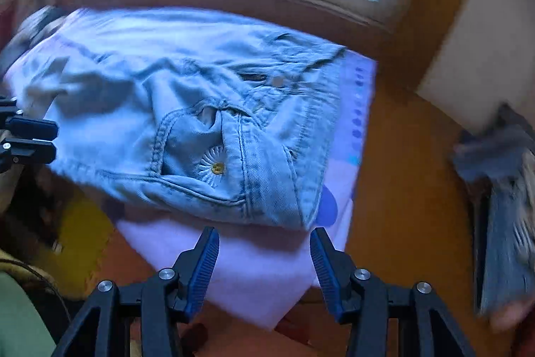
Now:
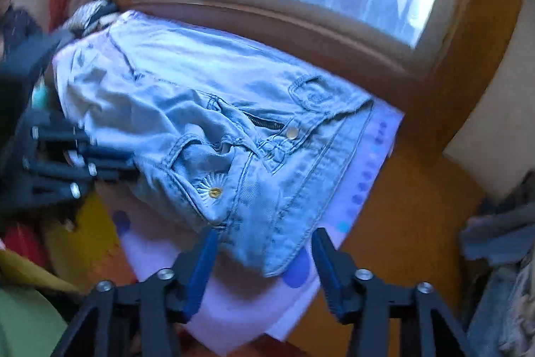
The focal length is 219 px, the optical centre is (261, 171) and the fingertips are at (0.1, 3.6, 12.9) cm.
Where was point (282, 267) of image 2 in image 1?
[315, 212]
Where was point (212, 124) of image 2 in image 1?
[189, 89]
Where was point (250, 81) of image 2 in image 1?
[220, 43]
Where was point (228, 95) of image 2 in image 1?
[203, 57]
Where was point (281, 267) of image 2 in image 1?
[314, 211]
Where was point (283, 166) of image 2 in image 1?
[277, 113]
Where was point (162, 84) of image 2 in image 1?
[129, 59]
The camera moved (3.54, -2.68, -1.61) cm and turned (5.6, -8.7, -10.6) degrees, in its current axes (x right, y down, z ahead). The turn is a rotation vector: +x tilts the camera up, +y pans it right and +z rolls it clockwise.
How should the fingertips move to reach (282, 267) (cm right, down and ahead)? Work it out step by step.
Same point in image 1: (315, 212)
Lens distortion: small
Corrected for the turn = (315, 212) rotated by (-5.6, 8.7, 10.6) degrees = (342, 250)
Disparity in x = 342 − 282 = 60 px
Pixels from centre = 342 − 261 = 81 px
Depth = (focal length × move right − pixels from centre × move ahead) ÷ disparity = (219 × 3.54 − 81 × (-1.61)) ÷ 60 = (775.26 − (-130.41)) ÷ 60 = 905.67 ÷ 60 = 15.1 cm
Right of the camera ≈ 1.5 cm
Down from the camera ≈ 7.1 cm
Offset = (right, down, depth) − fingertips = (1.5, 7.1, 15.1) − (0.1, 3.6, 12.9) = (1.4, 3.5, 2.2) cm
Between the fingers? no
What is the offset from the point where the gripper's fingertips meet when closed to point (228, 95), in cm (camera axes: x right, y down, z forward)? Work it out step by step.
Same point in image 1: (203, 57)
Lens distortion: too large to triangulate
Depth by eye ≈ 29.0 cm
Right of the camera ≈ -4.7 cm
Down from the camera ≈ -10.6 cm
Offset = (right, down, depth) − fingertips = (-4.7, -10.6, 29.0) − (0.1, 3.6, 12.9) = (-4.8, -14.2, 16.1) cm
Between the fingers? no
